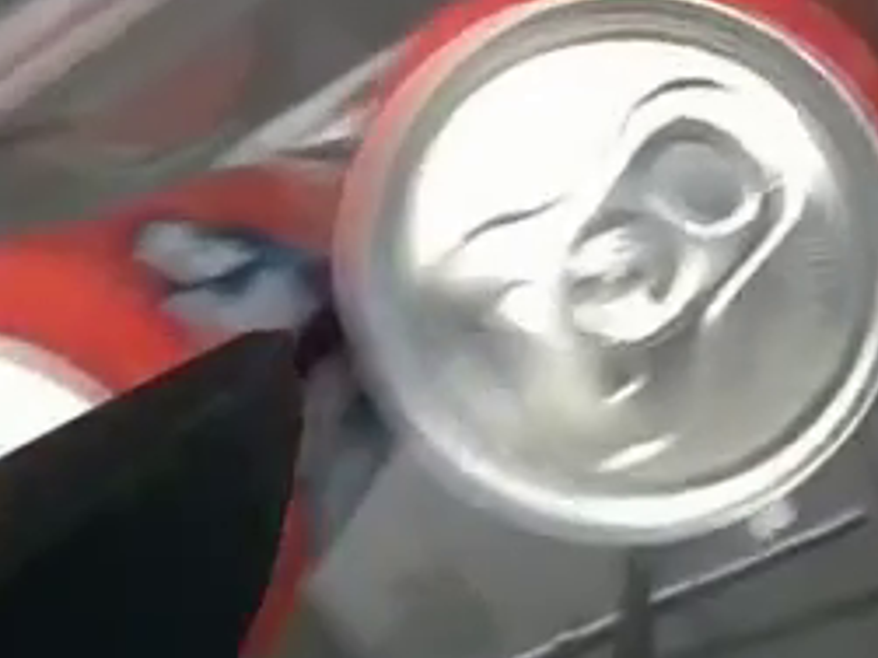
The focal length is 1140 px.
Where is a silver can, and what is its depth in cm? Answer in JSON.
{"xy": [624, 253], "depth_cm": 10.8}
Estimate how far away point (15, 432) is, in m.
0.116
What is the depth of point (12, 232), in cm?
24.6
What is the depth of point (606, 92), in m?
0.106
